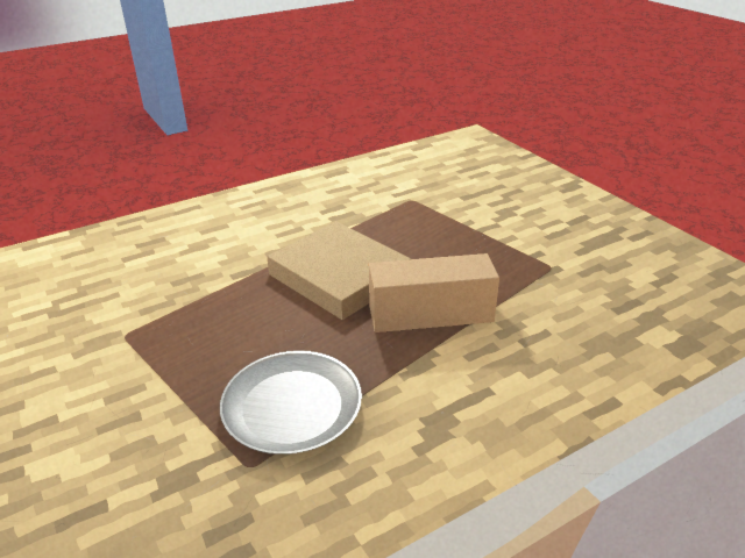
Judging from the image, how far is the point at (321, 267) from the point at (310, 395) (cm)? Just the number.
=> 19.1
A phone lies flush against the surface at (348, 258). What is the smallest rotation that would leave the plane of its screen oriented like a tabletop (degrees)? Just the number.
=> 0
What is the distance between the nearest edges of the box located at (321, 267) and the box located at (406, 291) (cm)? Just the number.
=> 0.4
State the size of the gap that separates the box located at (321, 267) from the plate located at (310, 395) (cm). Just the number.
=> 7.4
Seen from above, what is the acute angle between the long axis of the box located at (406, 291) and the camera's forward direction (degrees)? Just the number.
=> 84
